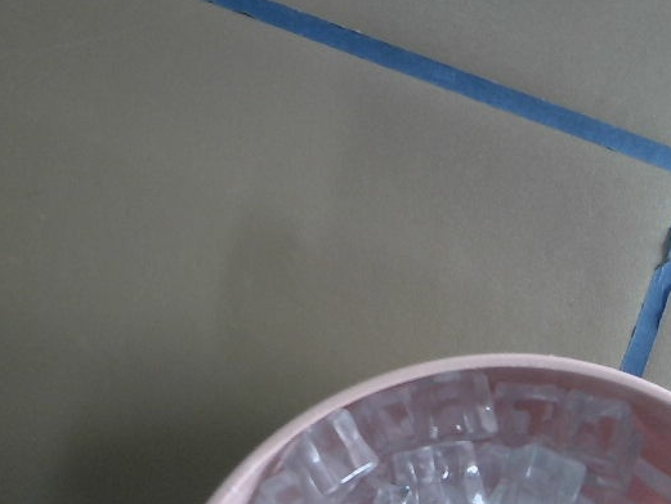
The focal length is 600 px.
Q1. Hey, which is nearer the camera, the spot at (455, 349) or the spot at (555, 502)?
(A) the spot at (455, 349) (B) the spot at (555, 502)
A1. (B)

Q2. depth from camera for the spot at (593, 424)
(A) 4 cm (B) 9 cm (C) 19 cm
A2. (C)

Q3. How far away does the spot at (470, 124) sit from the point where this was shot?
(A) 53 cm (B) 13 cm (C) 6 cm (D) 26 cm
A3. (D)

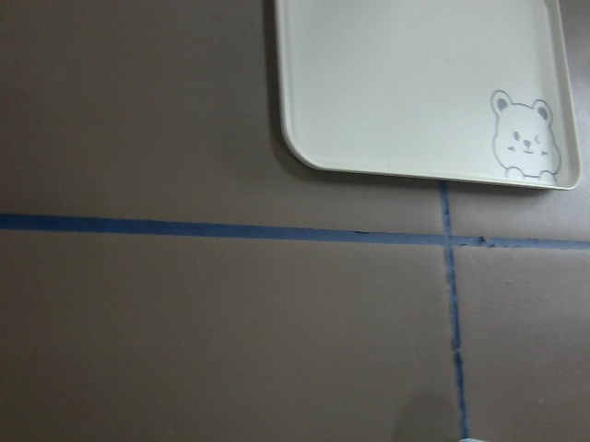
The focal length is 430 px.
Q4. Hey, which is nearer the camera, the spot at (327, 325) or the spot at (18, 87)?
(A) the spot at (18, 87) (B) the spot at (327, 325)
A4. (A)

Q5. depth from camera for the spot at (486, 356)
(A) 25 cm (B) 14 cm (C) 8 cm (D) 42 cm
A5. (D)

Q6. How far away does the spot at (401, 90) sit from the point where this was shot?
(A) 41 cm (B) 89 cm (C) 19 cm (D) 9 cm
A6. (A)

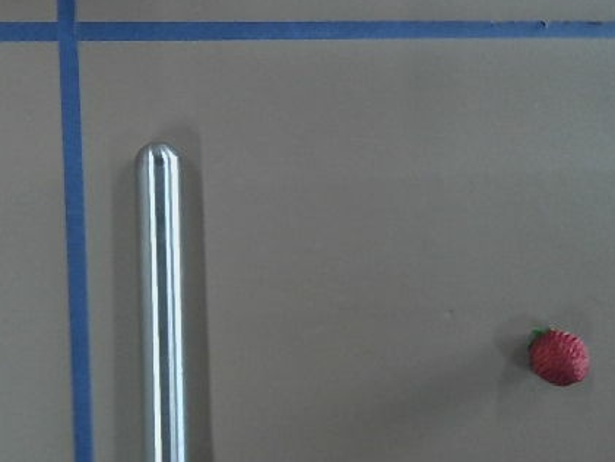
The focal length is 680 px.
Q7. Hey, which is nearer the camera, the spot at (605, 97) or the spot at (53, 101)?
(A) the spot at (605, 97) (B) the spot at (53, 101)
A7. (B)

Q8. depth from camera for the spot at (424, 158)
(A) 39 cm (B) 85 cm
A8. (A)

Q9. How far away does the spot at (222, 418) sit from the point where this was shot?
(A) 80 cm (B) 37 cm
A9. (B)

